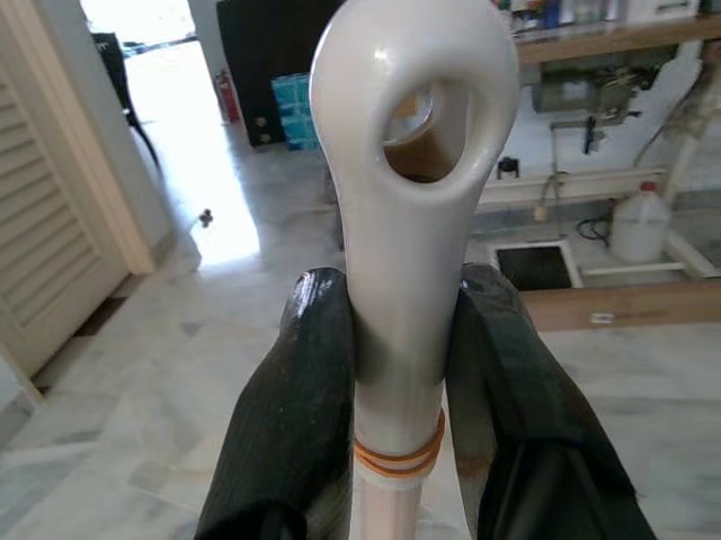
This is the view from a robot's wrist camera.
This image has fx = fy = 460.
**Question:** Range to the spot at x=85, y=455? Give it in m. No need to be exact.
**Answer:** Approximately 0.99m.

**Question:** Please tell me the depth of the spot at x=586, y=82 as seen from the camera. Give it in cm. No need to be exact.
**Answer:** Approximately 113cm.

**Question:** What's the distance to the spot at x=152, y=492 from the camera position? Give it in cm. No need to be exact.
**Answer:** Approximately 90cm.

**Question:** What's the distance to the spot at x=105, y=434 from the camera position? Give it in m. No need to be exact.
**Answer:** Approximately 1.03m.

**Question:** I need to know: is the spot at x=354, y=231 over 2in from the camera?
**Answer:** Yes.

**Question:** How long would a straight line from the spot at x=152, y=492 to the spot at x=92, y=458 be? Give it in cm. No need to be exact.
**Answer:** Approximately 19cm.

